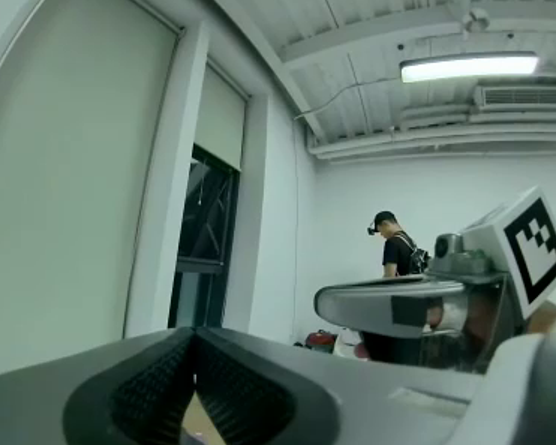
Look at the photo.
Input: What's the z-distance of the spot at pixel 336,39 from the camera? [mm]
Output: approximately 1681 mm
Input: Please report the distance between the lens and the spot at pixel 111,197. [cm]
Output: approximately 82.4 cm
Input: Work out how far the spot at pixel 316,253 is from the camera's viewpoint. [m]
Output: approximately 3.060 m
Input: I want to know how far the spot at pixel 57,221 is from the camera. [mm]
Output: approximately 596 mm
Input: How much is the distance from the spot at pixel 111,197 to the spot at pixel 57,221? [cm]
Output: approximately 27.3 cm
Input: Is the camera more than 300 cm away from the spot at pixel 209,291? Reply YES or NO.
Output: NO
